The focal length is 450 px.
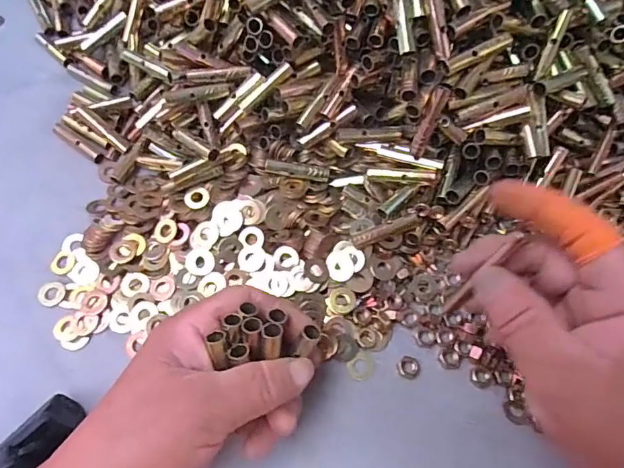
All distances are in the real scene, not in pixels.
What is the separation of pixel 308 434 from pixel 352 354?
5.1cm

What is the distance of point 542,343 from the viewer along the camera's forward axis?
18.5cm

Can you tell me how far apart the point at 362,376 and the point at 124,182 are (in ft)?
0.684

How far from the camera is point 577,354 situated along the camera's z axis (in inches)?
6.99

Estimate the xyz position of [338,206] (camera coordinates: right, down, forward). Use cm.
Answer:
(1.8, -1.8, 30.1)

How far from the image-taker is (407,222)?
285mm

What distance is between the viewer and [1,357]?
0.848ft

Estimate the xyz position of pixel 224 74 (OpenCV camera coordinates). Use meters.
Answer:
(-0.060, -0.109, 0.307)

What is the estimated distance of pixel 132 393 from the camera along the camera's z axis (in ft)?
0.638

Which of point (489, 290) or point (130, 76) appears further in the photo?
point (130, 76)

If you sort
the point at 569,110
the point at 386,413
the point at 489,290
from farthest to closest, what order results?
the point at 569,110, the point at 386,413, the point at 489,290

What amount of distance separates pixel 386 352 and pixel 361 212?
0.293 ft

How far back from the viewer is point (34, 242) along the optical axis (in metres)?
0.291

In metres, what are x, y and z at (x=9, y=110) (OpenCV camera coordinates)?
(-0.230, -0.094, 0.338)

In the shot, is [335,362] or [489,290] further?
[335,362]

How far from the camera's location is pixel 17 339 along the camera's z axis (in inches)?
10.40

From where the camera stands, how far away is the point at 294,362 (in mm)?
221

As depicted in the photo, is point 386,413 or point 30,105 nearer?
point 386,413

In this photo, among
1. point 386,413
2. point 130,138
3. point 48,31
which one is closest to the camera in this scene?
point 386,413

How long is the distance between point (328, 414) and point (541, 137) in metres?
0.216

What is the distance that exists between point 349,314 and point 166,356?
0.118 m

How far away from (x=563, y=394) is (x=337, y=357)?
12.6cm

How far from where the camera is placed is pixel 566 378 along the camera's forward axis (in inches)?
6.98
